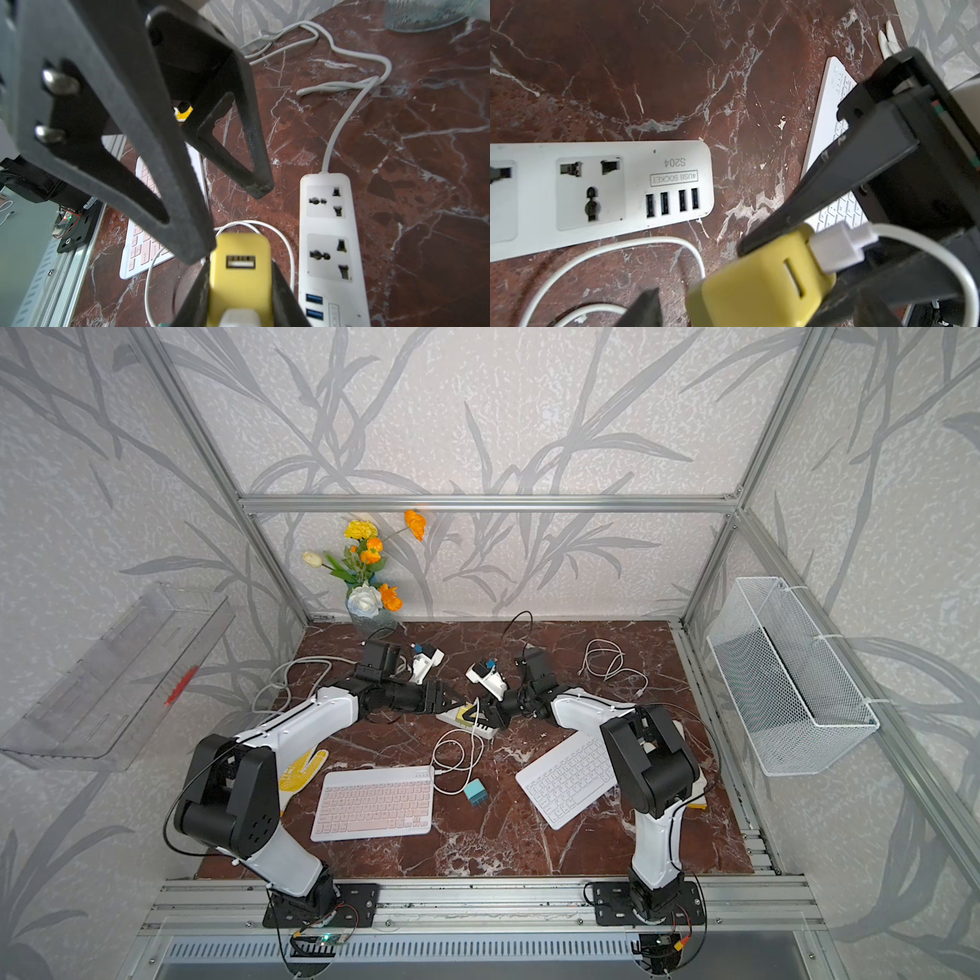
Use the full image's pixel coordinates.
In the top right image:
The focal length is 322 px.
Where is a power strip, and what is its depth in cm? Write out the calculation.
Location: (524, 200)
Opposite edges: (495, 144), (519, 255)
Size in the image = sqrt((519 - 495)^2 + (255 - 144)^2) = 114 px
Physical size ≈ 4.9 cm
Distance = focal length * physical size / size in the image = 322 * 4.9 / 114 = 13.8 cm
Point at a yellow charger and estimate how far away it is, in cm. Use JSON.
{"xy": [760, 297], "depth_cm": 10.6}
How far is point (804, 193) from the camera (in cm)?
12.3
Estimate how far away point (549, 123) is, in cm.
18.9
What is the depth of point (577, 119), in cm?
19.9
